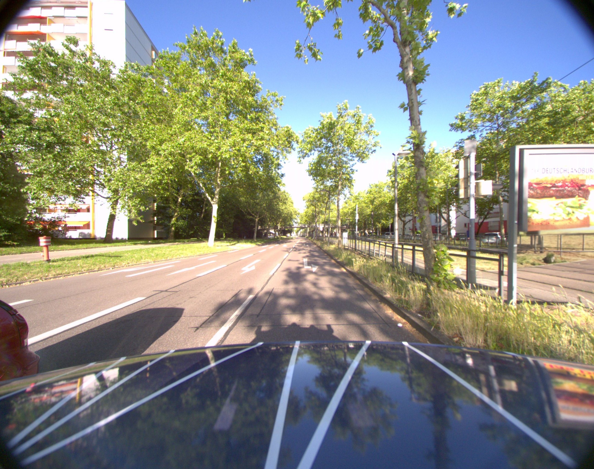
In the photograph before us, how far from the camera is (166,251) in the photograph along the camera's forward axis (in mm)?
17181

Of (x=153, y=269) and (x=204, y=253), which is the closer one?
(x=153, y=269)

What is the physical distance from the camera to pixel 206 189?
1063 inches

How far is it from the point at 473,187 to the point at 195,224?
1565 inches

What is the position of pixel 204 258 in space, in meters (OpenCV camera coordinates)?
(-7.26, 1.65, 16.16)

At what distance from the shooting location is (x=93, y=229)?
3412 centimetres

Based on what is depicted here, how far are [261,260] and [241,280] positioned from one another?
5901 mm

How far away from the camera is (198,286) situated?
734cm

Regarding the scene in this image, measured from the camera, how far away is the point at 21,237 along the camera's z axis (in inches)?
571

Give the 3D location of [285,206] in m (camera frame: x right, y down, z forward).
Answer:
(-3.07, -7.35, 50.76)

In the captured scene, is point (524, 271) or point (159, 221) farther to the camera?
point (159, 221)

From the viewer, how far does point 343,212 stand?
66.0 meters

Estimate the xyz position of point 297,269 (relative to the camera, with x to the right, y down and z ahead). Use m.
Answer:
(-0.02, 1.59, 10.26)

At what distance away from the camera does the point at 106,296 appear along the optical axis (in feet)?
20.8

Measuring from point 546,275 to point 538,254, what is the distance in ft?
1.16

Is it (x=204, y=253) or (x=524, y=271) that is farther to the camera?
(x=204, y=253)

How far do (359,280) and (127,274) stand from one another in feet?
34.4

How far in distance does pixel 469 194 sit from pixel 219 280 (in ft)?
28.3

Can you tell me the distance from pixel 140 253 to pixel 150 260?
2850mm

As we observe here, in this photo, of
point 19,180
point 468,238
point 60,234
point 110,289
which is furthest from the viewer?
point 60,234

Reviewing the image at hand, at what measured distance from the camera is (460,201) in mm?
5784

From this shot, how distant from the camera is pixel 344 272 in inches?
338

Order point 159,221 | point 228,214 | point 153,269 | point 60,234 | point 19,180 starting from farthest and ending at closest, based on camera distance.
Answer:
point 228,214 > point 159,221 > point 60,234 > point 19,180 > point 153,269
